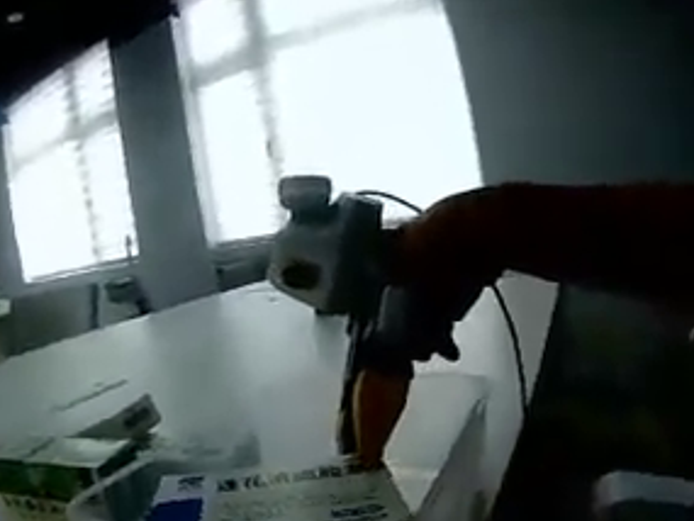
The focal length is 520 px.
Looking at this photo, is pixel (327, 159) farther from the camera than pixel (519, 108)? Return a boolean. true
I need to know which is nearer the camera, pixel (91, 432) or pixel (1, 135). pixel (91, 432)
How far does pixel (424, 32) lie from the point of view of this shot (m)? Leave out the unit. 2.43
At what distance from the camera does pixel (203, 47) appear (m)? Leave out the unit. 3.00
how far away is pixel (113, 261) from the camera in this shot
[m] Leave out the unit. 3.56
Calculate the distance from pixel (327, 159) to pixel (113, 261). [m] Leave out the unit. 1.88
